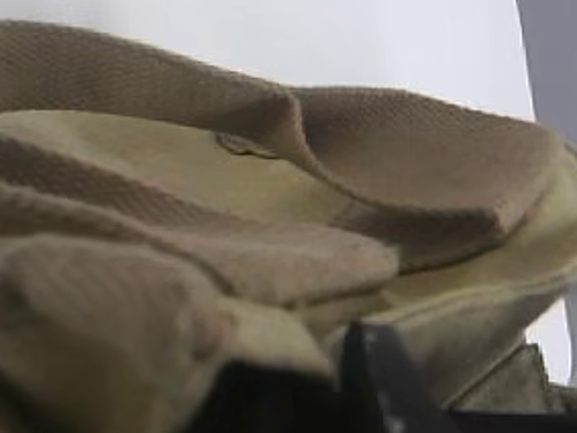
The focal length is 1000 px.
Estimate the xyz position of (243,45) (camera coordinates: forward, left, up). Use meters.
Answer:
(0.456, 0.021, 0.078)

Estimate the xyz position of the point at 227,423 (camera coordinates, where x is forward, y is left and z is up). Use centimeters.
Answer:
(9.4, 0.6, -1.9)

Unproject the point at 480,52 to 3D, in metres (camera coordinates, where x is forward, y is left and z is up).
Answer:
(0.669, -0.129, 0.111)

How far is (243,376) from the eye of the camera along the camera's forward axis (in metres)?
0.101

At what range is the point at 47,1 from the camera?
0.361 meters

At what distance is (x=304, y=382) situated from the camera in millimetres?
102

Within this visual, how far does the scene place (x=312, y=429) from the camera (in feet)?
0.340

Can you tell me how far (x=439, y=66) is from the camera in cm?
61.8

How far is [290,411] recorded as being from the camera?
0.099 meters

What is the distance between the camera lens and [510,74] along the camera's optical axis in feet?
2.323

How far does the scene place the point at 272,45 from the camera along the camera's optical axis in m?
0.475

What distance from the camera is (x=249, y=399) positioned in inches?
3.86
